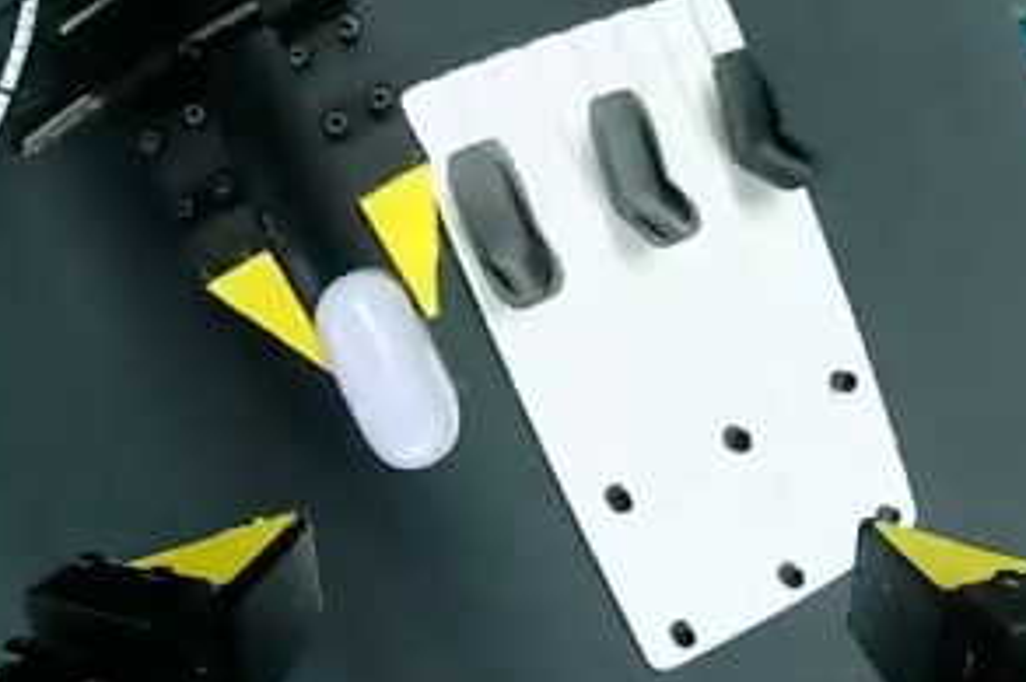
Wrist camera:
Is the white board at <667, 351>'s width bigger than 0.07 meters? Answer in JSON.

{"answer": true}

